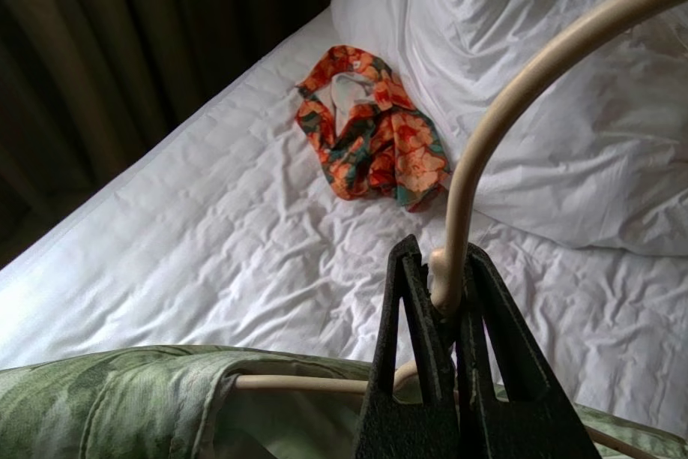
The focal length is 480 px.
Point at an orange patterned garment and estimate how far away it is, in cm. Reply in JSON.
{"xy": [373, 137], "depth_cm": 93.0}
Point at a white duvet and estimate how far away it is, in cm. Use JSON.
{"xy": [216, 252], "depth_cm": 87.9}
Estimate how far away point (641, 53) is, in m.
0.839
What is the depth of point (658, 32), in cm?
87.9
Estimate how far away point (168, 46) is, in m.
1.535
